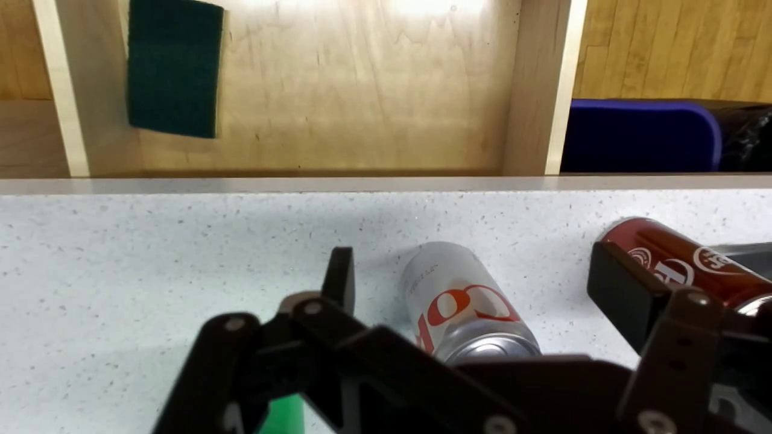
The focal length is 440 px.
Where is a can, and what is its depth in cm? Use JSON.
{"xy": [465, 318], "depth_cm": 21.1}
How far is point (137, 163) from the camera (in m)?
0.393
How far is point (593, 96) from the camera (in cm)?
111.8
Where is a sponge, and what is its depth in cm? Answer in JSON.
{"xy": [175, 26], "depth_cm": 36.6}
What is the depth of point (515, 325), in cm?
20.6
